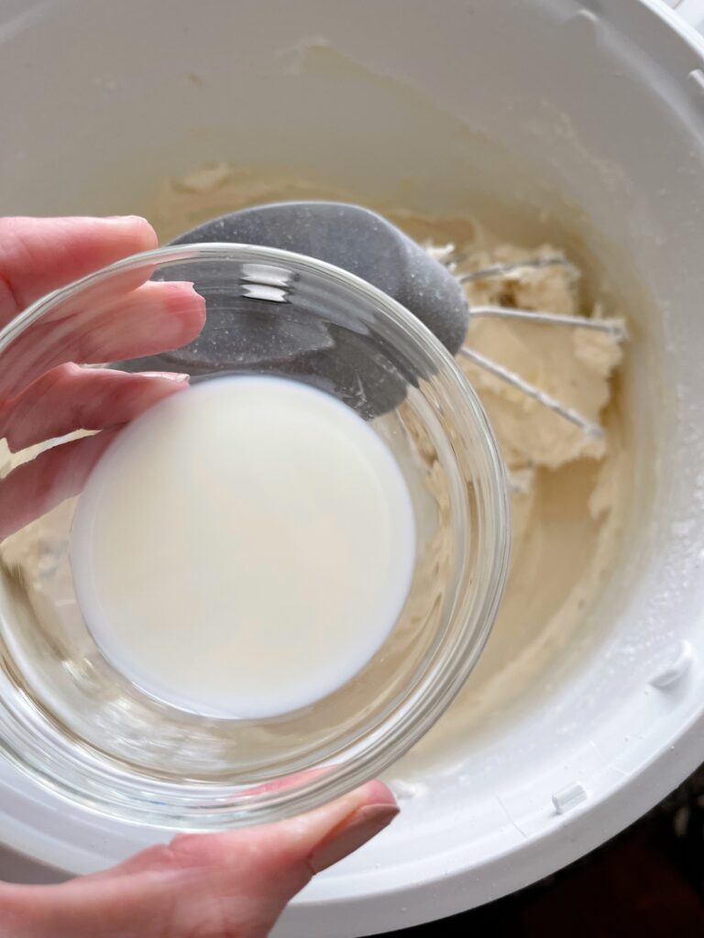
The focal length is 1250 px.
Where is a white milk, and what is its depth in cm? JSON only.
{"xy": [243, 546], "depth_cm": 20.4}
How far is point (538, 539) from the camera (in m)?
0.265
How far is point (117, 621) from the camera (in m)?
0.205
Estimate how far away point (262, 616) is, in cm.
20.3
